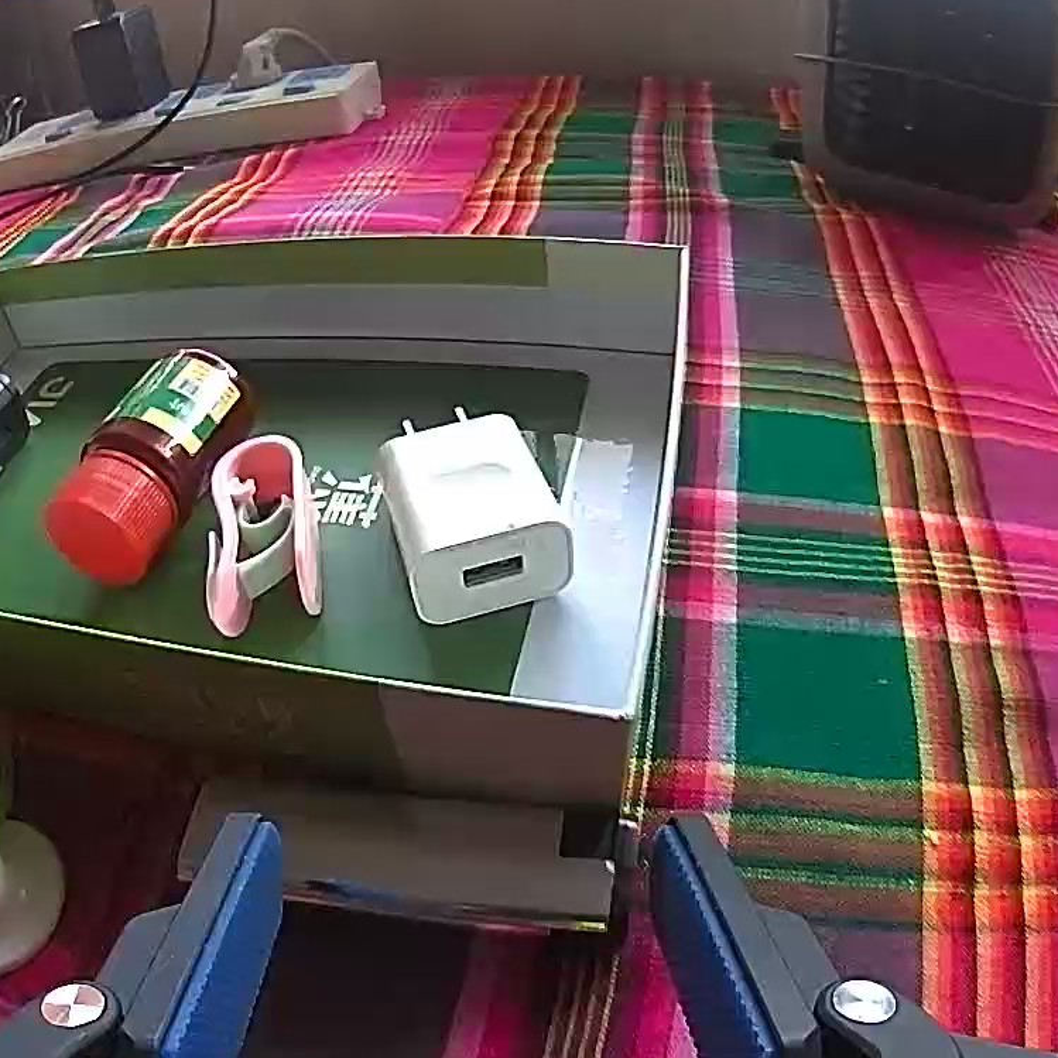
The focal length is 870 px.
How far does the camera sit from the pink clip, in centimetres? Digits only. 18.9
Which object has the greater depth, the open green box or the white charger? open green box
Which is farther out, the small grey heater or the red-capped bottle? small grey heater
